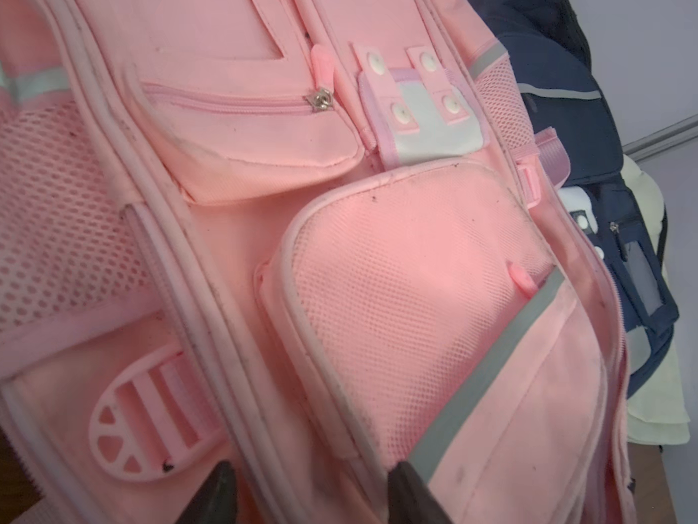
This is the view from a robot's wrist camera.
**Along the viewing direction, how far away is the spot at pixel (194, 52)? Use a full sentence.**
In camera coordinates, the spot at pixel (194, 52) has a depth of 12.3 centimetres.

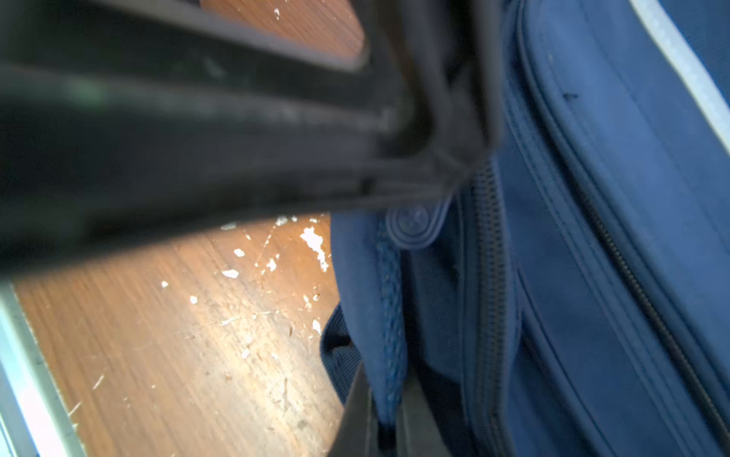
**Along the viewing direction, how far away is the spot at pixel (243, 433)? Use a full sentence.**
In camera coordinates, the spot at pixel (243, 433) has a depth of 14.8 centimetres.

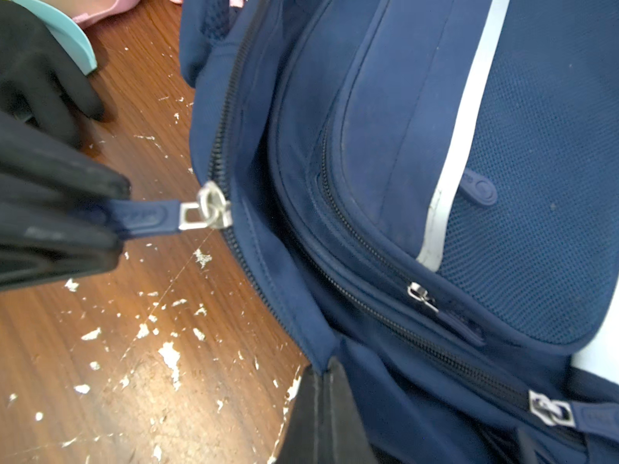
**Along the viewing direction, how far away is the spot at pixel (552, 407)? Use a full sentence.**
In camera coordinates, the spot at pixel (552, 407) has a depth of 12.7 centimetres.

